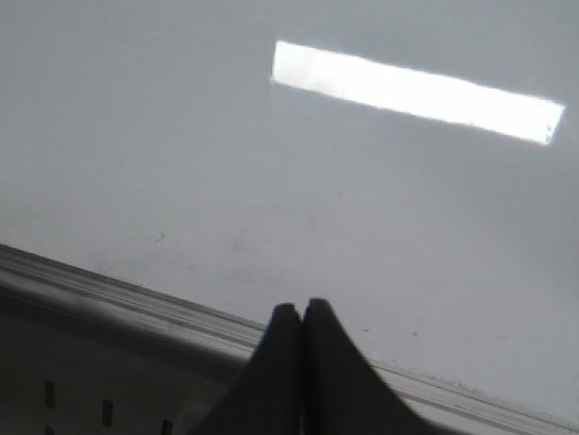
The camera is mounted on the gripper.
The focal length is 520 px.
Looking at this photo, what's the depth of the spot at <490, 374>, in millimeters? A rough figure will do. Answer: 235 mm.
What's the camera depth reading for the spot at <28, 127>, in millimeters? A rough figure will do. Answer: 270 mm.
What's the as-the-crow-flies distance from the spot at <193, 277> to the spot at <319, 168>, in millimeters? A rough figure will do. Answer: 81 mm.
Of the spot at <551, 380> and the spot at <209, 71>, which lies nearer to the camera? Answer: The spot at <551, 380>.
